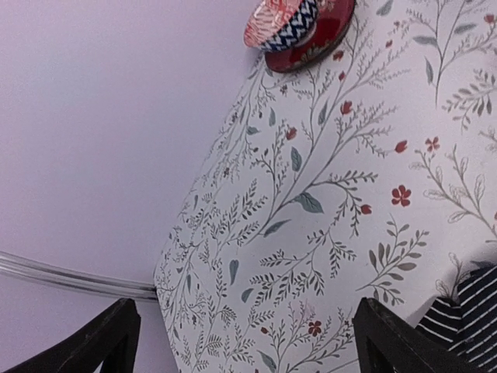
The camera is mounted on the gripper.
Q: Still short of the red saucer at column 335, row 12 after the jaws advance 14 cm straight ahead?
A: yes
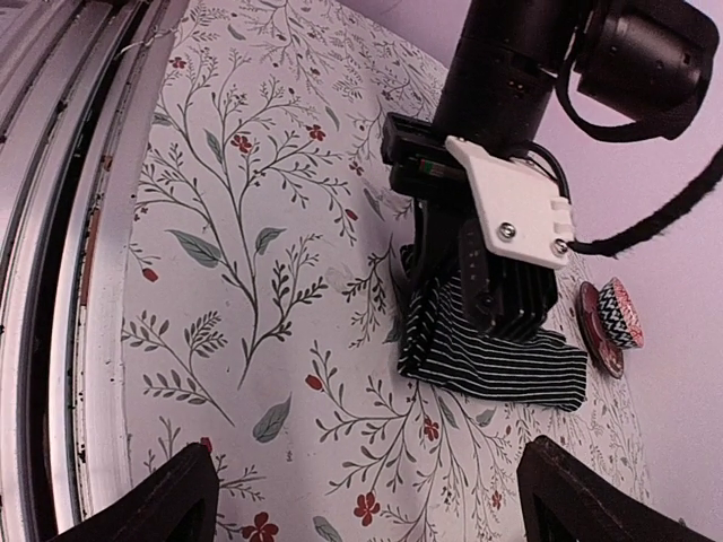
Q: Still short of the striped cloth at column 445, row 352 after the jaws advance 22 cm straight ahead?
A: no
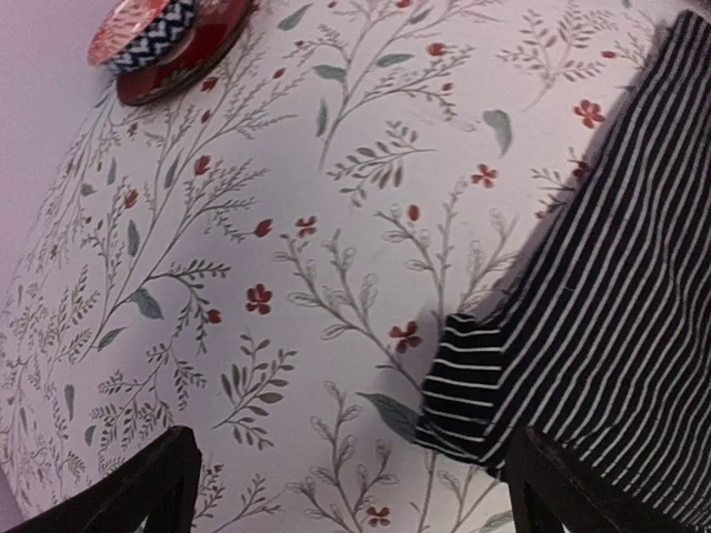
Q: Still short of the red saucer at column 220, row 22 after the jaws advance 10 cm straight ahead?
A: yes
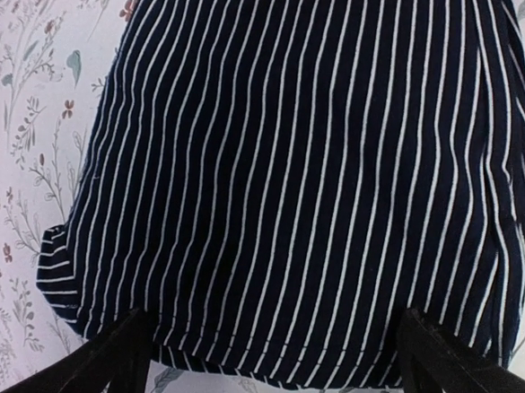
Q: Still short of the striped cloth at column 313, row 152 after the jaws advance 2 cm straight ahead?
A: yes
